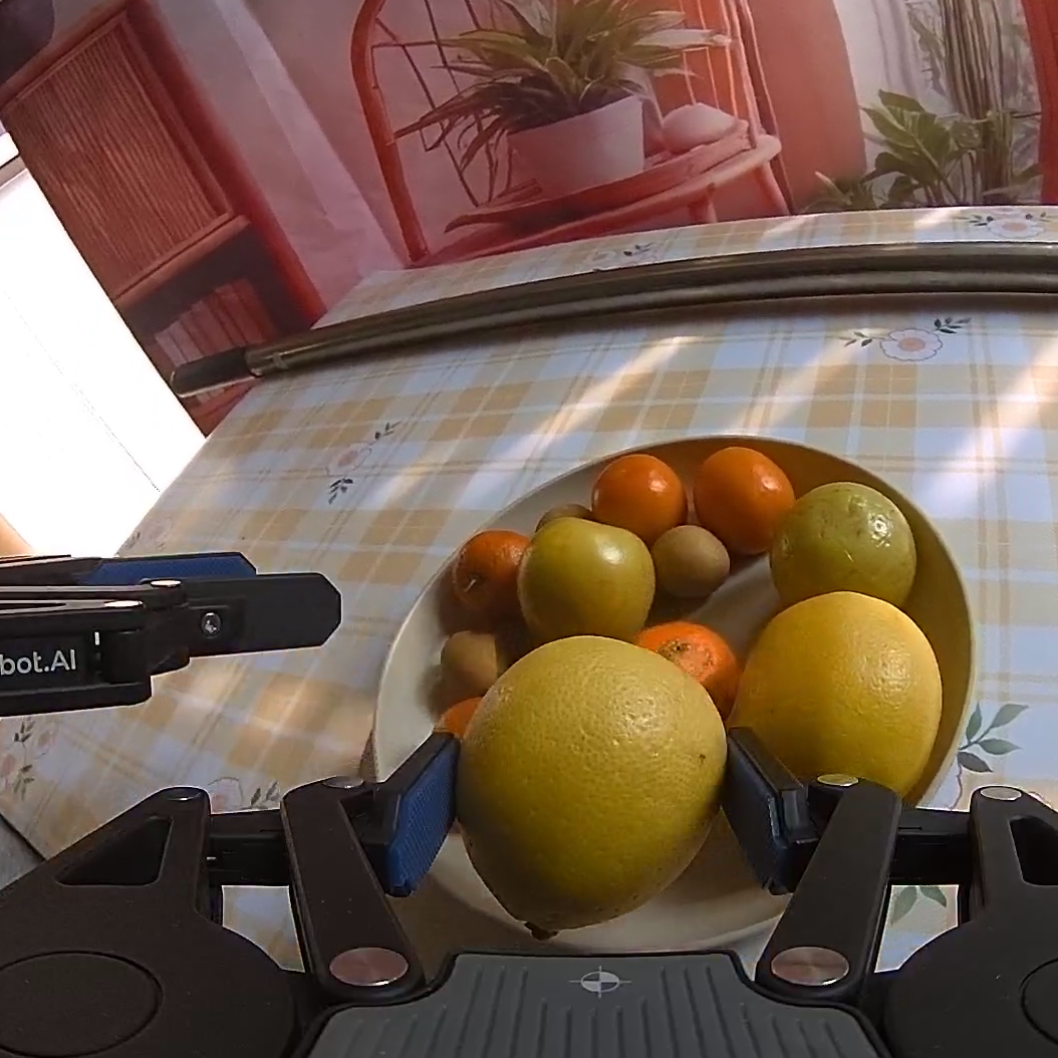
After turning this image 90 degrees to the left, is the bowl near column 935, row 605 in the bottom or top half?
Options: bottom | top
top
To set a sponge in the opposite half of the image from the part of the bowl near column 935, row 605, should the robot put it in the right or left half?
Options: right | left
left
